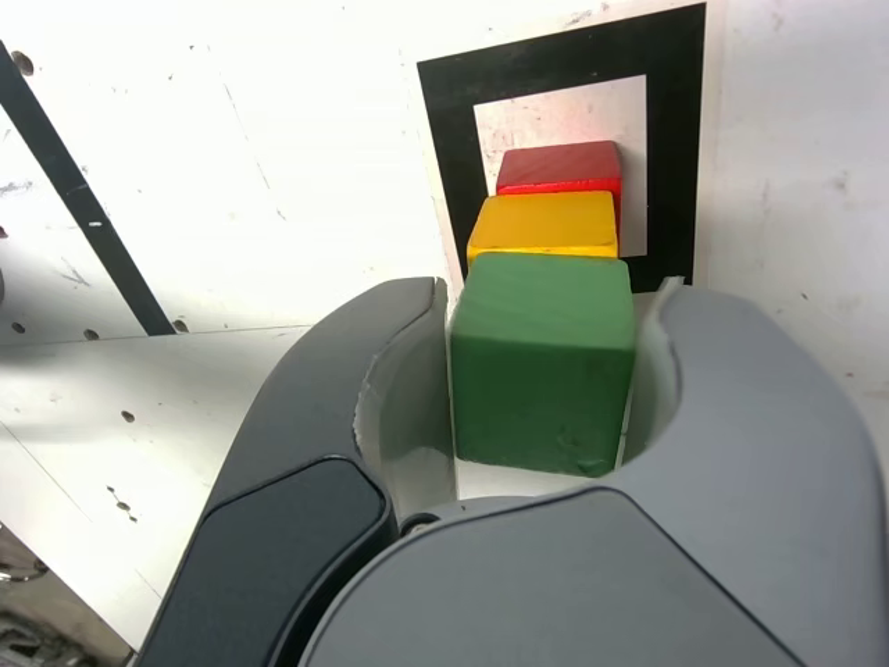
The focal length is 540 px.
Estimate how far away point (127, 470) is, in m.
0.397
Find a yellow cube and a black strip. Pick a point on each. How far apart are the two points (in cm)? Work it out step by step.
Yellow cube: at (553, 223), depth ≈ 15.9 cm
Black strip: at (50, 163), depth ≈ 25.4 cm
Gap in the image plane ≈ 22.3 cm
Depth gap = 25.4 − 15.9 = 9.5 cm
Straight-line distance = √(gap in the image plane² + depth gap²) = √(22.3² + 9.5²) = 24.2 cm
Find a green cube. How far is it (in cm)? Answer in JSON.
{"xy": [545, 325], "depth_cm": 11.4}
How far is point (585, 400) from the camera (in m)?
0.113
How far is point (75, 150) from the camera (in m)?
0.247
